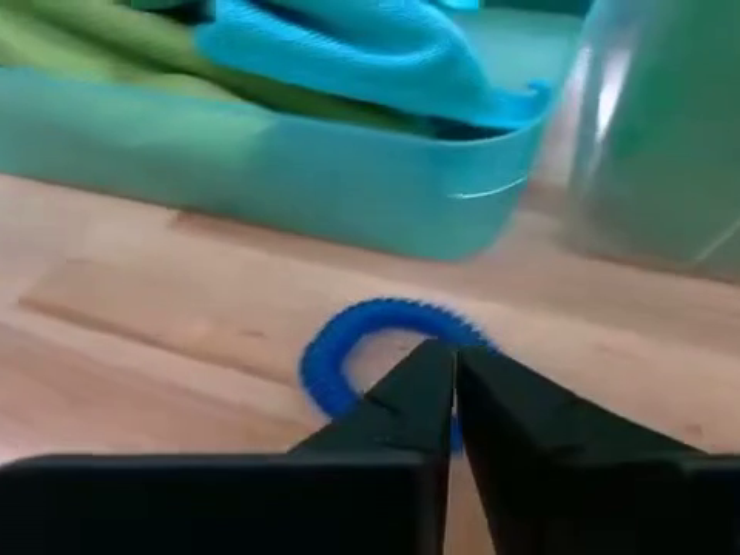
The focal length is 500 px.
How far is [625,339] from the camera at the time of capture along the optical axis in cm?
15.2

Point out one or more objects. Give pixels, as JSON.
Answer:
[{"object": "small blue ring", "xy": [375, 347]}]

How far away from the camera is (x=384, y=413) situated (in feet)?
0.227

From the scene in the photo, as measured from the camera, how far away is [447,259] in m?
0.186

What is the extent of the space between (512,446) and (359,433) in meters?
0.022

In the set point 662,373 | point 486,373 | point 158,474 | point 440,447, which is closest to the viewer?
point 158,474

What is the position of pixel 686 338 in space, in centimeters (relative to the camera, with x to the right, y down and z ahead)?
(9.6, 1.8, 14.7)

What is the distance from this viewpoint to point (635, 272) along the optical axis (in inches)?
6.43

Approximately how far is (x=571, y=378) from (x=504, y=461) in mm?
87

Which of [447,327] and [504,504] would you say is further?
[447,327]

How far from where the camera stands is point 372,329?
0.173m

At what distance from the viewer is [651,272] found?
16.3 centimetres

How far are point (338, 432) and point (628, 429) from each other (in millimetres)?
37

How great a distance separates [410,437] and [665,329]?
0.123m

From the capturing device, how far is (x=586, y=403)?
0.235ft

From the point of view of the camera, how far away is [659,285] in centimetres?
15.9

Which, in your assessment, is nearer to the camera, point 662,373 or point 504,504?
point 504,504

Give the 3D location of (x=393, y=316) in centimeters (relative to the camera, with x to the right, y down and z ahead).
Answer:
(0.8, 1.3, 17.1)
